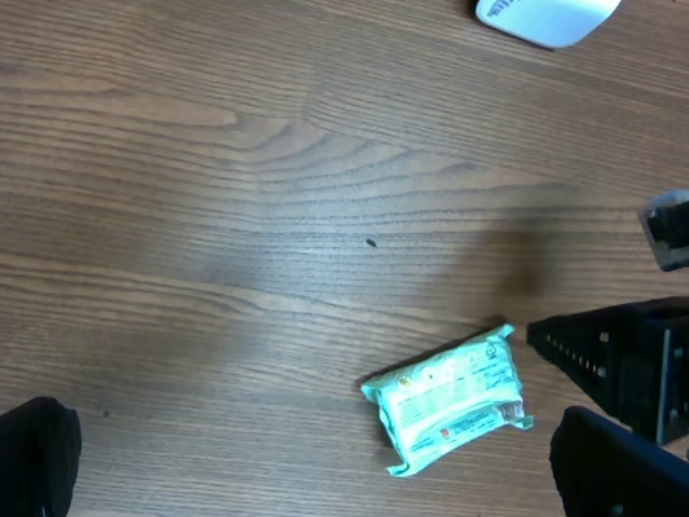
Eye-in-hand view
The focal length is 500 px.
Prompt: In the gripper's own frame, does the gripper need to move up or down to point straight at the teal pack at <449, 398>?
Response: down

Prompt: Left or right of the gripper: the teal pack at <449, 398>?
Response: right

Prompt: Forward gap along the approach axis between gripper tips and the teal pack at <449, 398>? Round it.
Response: about 0.21 m

